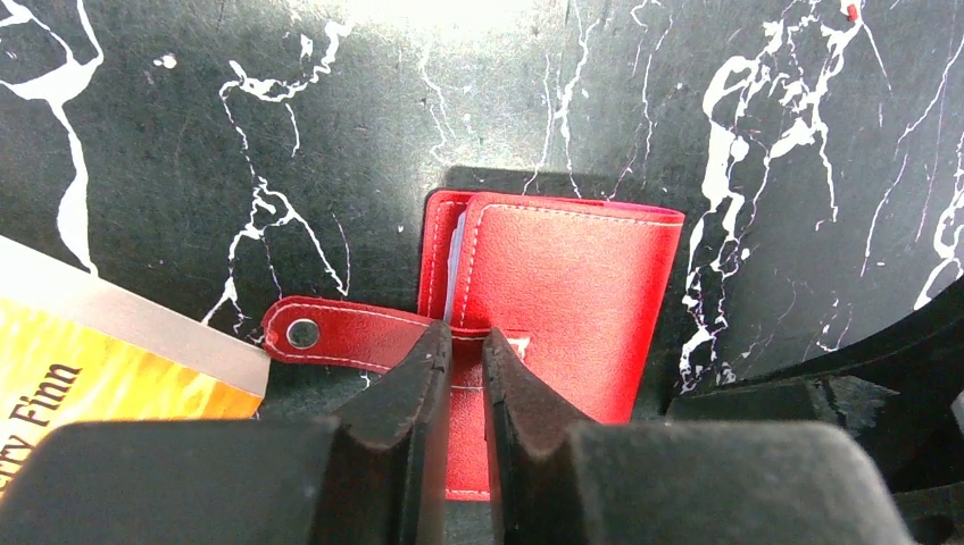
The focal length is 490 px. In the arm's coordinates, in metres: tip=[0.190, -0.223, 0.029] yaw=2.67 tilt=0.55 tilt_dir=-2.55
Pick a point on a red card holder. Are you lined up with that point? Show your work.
Red card holder: pixel (564, 261)
Going straight down, the gripper lands at: (464, 334)
Offset right in the image ≈ 0.031 m
Offset up in the image ≈ 0.021 m
Image right, in the arm's axes = (cos(yaw), sin(yaw)) = (cos(2.67), sin(2.67)) = (-0.891, 0.454)
Image up, in the arm's axes = (-sin(yaw), cos(yaw)) = (-0.454, -0.891)
Move = offset right * image right + offset up * image up = 0.031 * (-0.891, 0.454) + 0.021 * (-0.454, -0.891) = (-0.037, -0.005) m
New position = tip + move = (0.190, -0.223) + (-0.037, -0.005) = (0.153, -0.228) m
Distance to move = sqrt((-0.037)^2 + (-0.005)^2) = 0.037 m
Lined up (within 0.02 m)? 0.037 >= 0.02, so no
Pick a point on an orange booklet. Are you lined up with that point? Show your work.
Orange booklet: pixel (108, 358)
Going straight down, the gripper lands at: (464, 334)
Offset right in the image ≈ -0.090 m
Offset up in the image ≈ 0.010 m (measured in the arm's xy plane; from this camera angle, the point appears below the landing spot)
Image right, in the arm's axes = (cos(yaw), sin(yaw)) = (cos(2.67), sin(2.67)) = (-0.891, 0.454)
Image up, in the arm's axes = (-sin(yaw), cos(yaw)) = (-0.454, -0.891)
Move = offset right * image right + offset up * image up = -0.090 * (-0.891, 0.454) + 0.010 * (-0.454, -0.891) = (0.076, -0.050) m
New position = tip + move = (0.190, -0.223) + (0.076, -0.050) = (0.266, -0.273) m
Distance to move = sqrt(0.076^2 + (-0.050)^2) = 0.091 m
Lined up (within 0.02 m)? 0.091 >= 0.02, so no
